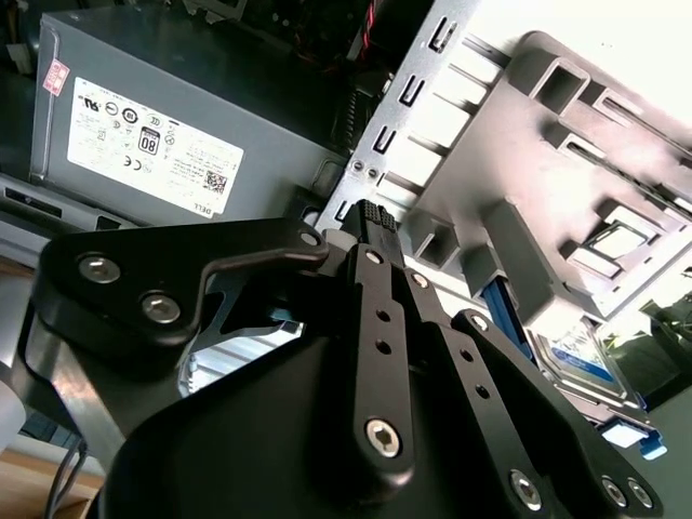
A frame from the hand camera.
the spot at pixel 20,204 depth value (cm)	21.0
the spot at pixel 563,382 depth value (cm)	29.1
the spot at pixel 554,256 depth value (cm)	40.1
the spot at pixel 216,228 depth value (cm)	9.8
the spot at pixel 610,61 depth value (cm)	31.3
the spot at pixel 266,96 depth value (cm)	21.5
